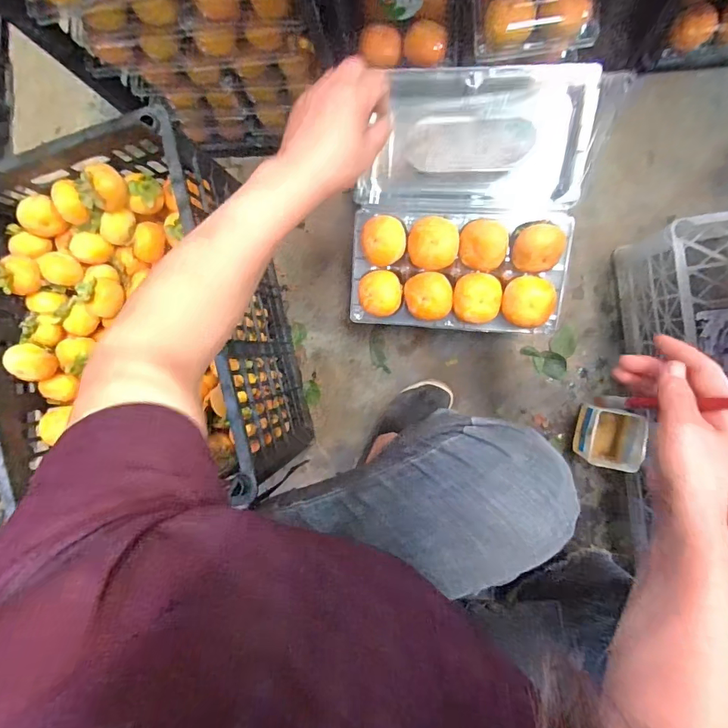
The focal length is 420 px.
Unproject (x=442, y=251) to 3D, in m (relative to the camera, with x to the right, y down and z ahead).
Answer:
(0.094, -0.134, 0.502)

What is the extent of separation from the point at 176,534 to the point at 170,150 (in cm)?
47.2

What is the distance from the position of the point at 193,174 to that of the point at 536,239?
45.6 cm

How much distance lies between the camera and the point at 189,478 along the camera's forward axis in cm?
23.2

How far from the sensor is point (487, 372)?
2.438 feet

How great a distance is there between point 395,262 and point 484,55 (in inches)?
11.46

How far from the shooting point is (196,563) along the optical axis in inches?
7.12

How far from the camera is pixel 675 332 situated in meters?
0.57

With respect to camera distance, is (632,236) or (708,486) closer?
(708,486)

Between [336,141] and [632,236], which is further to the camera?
[632,236]

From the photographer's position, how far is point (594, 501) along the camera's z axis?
73.5 cm

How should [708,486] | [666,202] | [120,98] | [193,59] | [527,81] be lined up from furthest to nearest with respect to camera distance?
[666,202], [120,98], [193,59], [527,81], [708,486]

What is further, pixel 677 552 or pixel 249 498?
pixel 249 498

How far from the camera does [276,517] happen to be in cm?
42.0

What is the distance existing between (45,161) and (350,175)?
45.6cm

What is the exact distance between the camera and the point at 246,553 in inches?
7.89

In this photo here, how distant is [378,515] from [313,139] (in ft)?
1.04

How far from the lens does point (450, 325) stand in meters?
0.54

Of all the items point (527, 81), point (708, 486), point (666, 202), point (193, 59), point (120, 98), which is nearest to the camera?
point (708, 486)

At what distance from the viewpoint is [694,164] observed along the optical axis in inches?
26.57

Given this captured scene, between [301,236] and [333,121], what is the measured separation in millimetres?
455

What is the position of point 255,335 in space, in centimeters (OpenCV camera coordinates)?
(-17.0, -4.5, 66.0)

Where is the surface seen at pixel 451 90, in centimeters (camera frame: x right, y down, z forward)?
(10.0, -31.5, 48.7)
